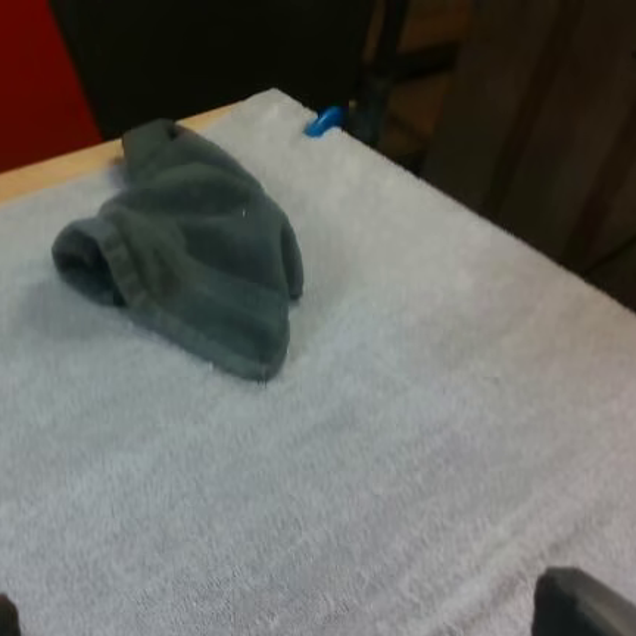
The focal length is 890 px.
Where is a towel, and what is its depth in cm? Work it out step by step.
Position in the image: (195, 265)
Endpoints: (153, 332), (240, 167)
Size in pixels = √((240 - 153)² + (332 - 167)²) = 187 px
True size ≈ 12.4 cm
Distance from the camera = focal length · true size / size in pixels = 890 · 12.4 / 187 = 59.0 cm
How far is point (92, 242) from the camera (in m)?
0.56
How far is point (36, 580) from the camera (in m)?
0.44
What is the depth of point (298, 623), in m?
0.45
